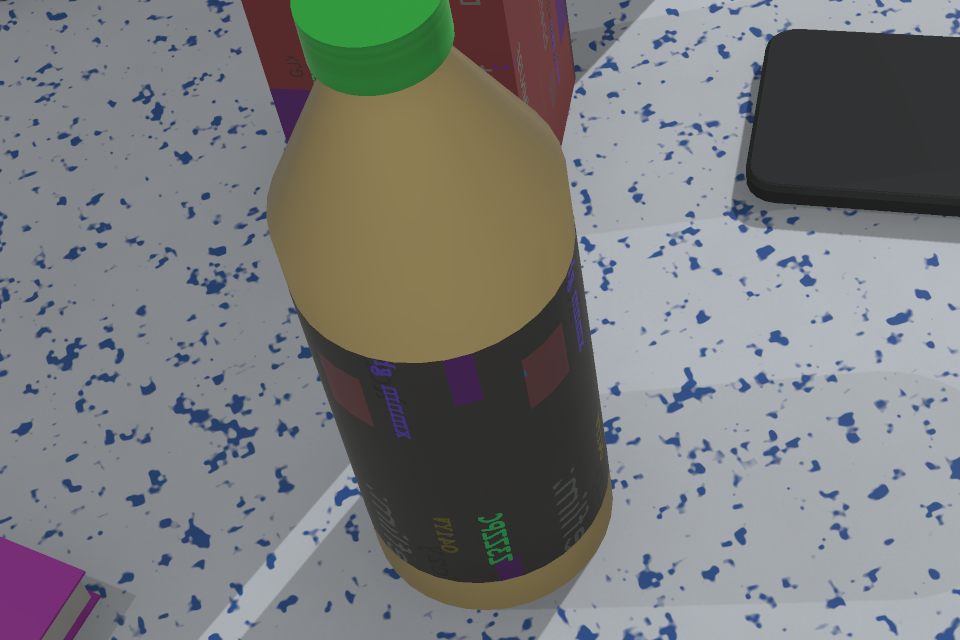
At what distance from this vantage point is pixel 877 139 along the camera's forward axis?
539 mm

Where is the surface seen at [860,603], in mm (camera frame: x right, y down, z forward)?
(98, 73, 456)

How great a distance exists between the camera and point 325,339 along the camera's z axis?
38.8cm

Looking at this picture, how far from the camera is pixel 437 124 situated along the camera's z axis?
0.35 meters

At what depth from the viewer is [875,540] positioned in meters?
0.47

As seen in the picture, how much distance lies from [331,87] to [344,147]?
0.58 inches

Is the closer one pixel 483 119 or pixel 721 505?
pixel 483 119

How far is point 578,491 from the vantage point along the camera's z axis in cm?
44.6

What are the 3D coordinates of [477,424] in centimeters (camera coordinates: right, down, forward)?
(-0.1, 2.4, 40.1)

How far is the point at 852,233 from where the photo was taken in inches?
20.82

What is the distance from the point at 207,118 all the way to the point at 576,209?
13.4 cm

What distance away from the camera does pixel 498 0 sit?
1.526 feet

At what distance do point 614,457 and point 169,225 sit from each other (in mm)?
170

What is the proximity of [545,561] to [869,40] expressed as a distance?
0.702ft

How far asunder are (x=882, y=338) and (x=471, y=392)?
0.16 m

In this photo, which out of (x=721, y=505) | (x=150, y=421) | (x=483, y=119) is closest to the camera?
(x=483, y=119)

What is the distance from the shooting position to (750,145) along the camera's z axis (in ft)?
1.79

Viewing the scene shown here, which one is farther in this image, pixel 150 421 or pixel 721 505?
pixel 150 421

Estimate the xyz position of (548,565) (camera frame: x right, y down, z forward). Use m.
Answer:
(0.018, 0.063, 0.459)

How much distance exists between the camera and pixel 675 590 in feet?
1.53

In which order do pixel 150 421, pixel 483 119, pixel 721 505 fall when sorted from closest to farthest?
pixel 483 119 < pixel 721 505 < pixel 150 421

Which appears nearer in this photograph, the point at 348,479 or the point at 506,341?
the point at 506,341

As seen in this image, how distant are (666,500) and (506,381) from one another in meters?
0.11
